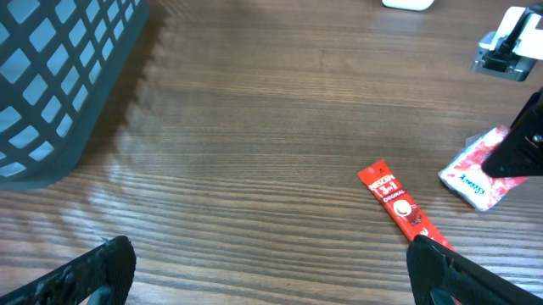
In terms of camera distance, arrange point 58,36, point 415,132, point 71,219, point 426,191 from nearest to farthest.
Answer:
point 58,36 → point 71,219 → point 426,191 → point 415,132

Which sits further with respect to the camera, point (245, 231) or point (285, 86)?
point (285, 86)

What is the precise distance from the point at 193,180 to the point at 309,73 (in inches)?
8.33

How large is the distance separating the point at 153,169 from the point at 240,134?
9.9 centimetres

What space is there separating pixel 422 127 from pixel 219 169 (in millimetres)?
251

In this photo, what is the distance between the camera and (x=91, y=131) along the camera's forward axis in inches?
11.75

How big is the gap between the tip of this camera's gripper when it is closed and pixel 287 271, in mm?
160

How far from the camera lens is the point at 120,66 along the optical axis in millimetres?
335

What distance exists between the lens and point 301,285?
234 millimetres

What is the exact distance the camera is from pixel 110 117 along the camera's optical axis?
12.30 inches

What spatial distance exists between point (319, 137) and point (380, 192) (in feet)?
0.293

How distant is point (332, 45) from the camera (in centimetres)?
41.1

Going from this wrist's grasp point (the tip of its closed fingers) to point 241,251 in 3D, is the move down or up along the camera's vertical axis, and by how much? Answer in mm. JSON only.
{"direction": "down", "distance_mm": 54}

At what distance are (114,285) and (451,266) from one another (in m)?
0.098

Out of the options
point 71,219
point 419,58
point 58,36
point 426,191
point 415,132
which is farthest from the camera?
point 419,58

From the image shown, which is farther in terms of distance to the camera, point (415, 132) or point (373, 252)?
point (415, 132)

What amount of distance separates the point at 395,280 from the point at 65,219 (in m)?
0.303

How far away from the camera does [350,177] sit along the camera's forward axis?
0.293m

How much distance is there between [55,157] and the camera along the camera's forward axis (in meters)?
0.240

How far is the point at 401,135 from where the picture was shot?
12.93 inches

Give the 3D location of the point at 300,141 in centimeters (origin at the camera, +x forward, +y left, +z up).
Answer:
(31.3, -3.2, 1.4)

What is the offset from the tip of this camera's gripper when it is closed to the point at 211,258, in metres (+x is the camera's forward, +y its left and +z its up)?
(0.145, 0.052, -0.059)

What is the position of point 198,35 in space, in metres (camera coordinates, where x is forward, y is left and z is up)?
(0.402, 0.107, 0.173)

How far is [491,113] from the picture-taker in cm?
35.8

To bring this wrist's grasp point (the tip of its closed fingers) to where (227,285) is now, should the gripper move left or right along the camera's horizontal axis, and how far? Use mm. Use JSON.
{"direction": "left", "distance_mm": 36}

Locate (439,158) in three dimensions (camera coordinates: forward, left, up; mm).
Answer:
(314, -193, -7)
